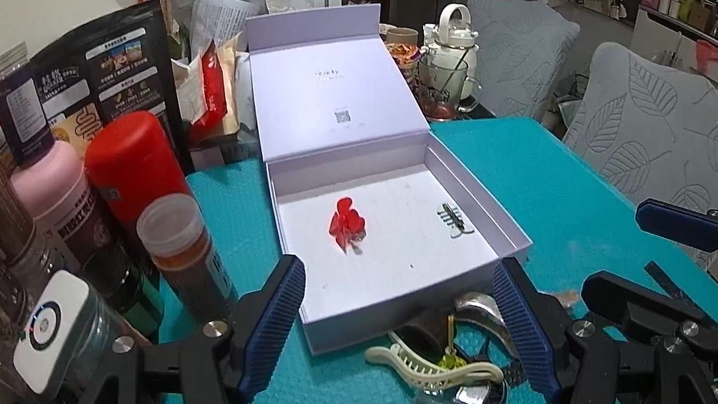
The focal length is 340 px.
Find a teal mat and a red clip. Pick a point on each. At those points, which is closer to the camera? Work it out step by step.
Teal mat: pixel (591, 217), depth: about 40.5 cm
Red clip: pixel (346, 224), depth: about 35.7 cm
Comparison: 35.7 < 40.5
Closer to the camera: red clip
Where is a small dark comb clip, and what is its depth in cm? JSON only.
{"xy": [456, 220], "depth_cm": 39.1}
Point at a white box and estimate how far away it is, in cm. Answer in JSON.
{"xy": [508, 223], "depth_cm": 33.2}
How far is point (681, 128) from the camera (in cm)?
44.6
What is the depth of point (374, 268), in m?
0.339
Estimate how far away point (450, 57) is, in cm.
59.7
